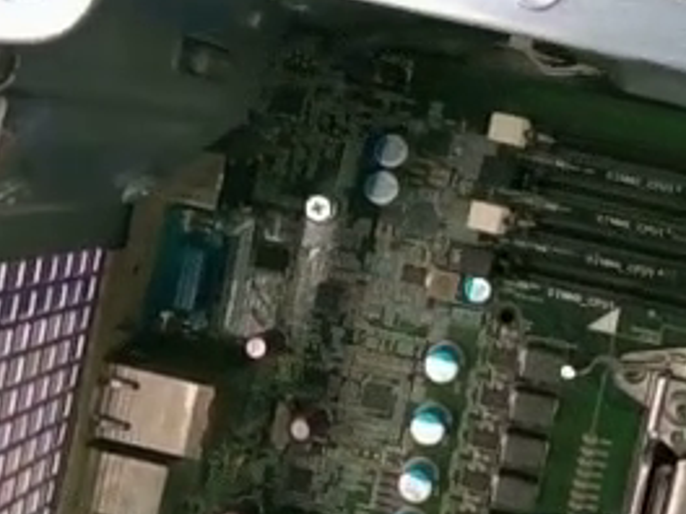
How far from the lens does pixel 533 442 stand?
0.805 feet

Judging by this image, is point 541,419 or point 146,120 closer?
point 146,120

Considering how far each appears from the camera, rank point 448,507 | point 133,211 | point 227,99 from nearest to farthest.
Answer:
point 227,99 → point 133,211 → point 448,507

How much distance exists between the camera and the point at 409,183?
252 millimetres

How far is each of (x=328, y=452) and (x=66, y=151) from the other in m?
0.130

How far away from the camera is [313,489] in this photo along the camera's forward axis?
0.263m

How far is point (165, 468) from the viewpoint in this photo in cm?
24.0

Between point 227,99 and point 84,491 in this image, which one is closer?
point 227,99

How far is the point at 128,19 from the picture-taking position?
5.50 inches

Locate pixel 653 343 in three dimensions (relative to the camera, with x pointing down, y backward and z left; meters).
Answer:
(0.021, -0.242, -0.074)

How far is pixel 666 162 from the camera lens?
0.779 ft

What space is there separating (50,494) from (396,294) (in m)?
0.087

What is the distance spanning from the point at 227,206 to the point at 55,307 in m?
0.057

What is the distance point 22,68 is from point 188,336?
5.65 inches

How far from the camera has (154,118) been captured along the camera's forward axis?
0.172 meters

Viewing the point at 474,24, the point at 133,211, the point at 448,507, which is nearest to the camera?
the point at 474,24

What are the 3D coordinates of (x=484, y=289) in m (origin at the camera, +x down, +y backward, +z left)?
(0.008, -0.242, -0.033)

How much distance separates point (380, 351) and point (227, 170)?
58 millimetres

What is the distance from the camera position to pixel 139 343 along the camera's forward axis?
251 mm

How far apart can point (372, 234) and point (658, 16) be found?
0.539ft

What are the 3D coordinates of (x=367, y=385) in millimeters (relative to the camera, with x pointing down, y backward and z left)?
(31, -258, -7)

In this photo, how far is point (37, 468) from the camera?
22.6 cm
